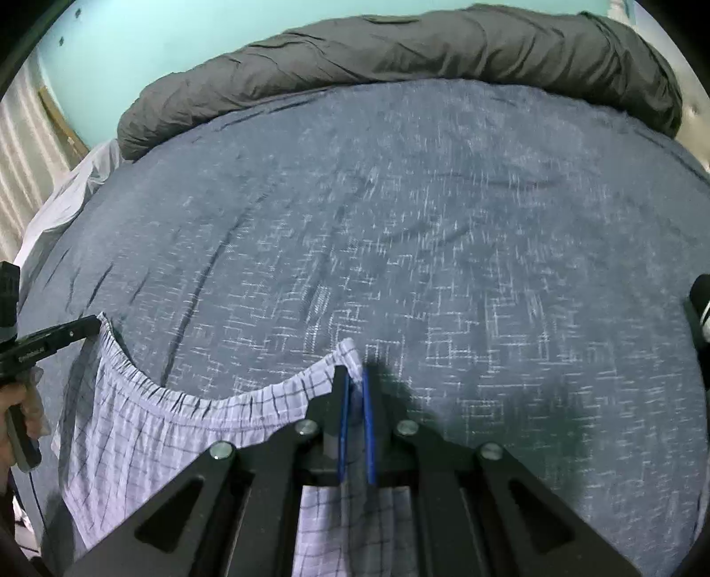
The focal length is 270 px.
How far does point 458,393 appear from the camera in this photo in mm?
123

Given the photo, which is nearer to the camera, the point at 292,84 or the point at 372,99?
the point at 372,99

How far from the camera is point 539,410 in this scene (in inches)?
4.17

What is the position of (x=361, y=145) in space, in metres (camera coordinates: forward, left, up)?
(0.283, -0.008, 0.179)

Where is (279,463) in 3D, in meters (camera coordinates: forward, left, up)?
(0.063, 0.021, -0.045)

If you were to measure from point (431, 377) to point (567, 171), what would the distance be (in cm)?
27.3

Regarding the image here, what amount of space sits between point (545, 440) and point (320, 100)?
587 millimetres

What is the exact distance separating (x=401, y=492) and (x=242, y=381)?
106mm

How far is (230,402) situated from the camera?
0.136m

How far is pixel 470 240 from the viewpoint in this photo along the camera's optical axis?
176 millimetres

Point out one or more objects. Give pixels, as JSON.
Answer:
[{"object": "curtain", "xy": [22, 178]}, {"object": "grey duvet", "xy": [398, 57]}]

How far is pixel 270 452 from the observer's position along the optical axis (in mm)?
67

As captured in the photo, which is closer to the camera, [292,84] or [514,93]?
[514,93]

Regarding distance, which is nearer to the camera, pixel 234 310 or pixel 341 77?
pixel 234 310

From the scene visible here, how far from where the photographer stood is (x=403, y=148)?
0.265 m

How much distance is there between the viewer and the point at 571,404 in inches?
3.99

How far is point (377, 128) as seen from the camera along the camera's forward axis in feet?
1.000

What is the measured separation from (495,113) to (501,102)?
0.065 meters
